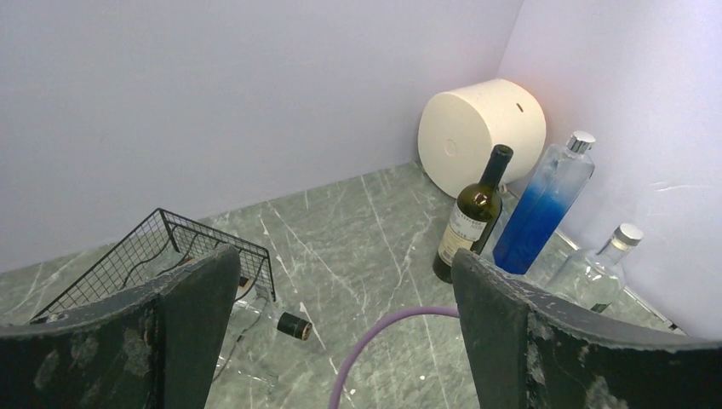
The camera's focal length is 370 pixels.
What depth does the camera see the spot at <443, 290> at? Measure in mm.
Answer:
701 millimeters.
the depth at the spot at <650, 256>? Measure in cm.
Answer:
74.2 centimeters.
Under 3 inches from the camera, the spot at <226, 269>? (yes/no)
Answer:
No.
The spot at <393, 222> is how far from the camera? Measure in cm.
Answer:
81.7 centimeters.
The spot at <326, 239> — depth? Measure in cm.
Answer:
76.4 centimeters.
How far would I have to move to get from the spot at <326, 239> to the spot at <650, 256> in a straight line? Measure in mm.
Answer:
663 millimeters.
